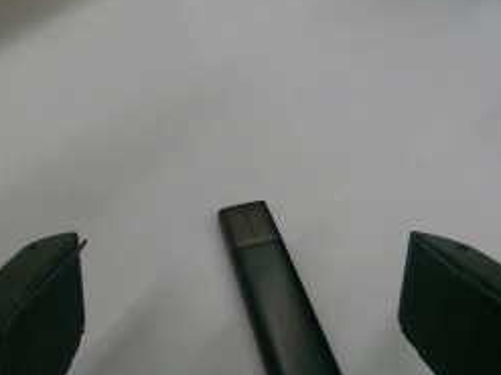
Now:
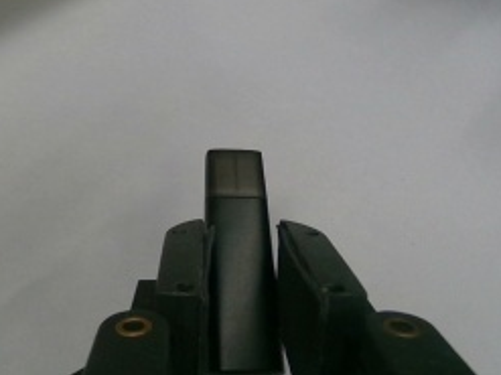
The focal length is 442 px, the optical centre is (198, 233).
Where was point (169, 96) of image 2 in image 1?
[156, 100]
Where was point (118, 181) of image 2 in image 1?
[101, 191]
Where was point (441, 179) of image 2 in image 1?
[465, 163]
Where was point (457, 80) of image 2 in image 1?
[475, 57]
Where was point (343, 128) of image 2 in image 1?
[349, 118]
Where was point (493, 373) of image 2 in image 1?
out of view
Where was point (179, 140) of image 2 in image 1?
[167, 144]
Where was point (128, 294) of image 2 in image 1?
[112, 314]
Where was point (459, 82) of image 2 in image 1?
[477, 58]
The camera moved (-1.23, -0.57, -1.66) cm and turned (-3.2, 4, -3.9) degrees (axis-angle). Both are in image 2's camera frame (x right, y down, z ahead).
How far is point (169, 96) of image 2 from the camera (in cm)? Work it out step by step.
In image 1: (156, 100)
Lens distortion: small
Corrected for the turn = (156, 100) rotated by (3.2, -4, 3.9) degrees = (134, 68)
Disparity in x = 134 - 169 = -35 px
Pixels from centre = 134 - 198 = -64 px
Depth = (focal length × move right - pixels from centre × move ahead) / disparity = (442 × (-1.23) - (-64) × (-1.66)) / (-35) = (-543.66 - 106.24) / (-35) = -649.9 / (-35) = 18.6 cm
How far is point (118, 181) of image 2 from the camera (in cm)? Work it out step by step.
In image 1: (101, 191)
Lens distortion: small
Corrected for the turn = (101, 191) rotated by (3.2, -4, 3.9) degrees = (71, 157)
Disparity in x = 71 - 118 = -47 px
Pixels from centre = 71 - 198 = -127 px
Depth = (focal length × move right - pixels from centre × move ahead) / disparity = (442 × (-1.23) - (-127) × (-1.66)) / (-47) = (-543.66 - 210.82) / (-47) = -754.48 / (-47) = 16.1 cm
